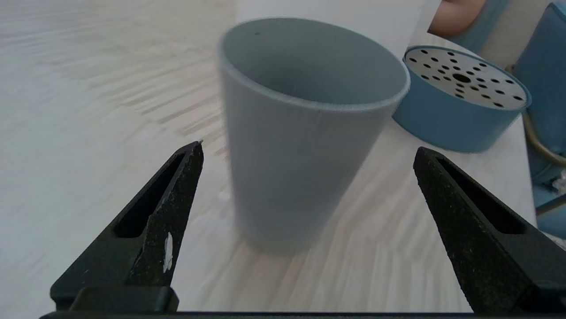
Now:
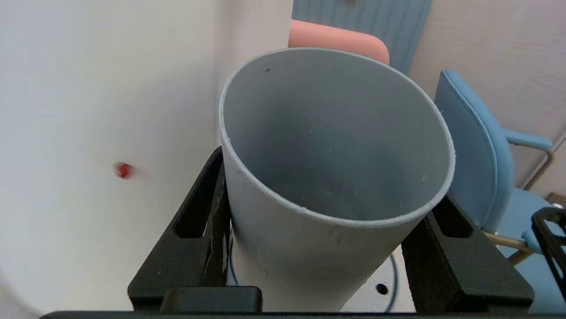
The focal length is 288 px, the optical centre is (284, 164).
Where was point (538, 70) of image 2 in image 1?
out of view
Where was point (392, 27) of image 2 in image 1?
out of view
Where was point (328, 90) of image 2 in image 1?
out of view
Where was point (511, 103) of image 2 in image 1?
out of view
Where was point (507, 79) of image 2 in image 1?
out of view
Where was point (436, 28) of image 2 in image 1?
out of view
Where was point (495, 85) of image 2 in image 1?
out of view
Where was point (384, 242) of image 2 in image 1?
on the gripper
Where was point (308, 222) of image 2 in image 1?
on the gripper
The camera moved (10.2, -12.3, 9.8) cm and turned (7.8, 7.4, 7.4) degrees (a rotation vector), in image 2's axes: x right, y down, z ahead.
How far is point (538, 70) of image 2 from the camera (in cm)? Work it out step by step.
Same point in image 1: out of view, so can't triangulate
Depth: about 100.8 cm
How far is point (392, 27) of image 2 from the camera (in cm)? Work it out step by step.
Same point in image 1: out of view, so can't triangulate
Depth: about 115.0 cm
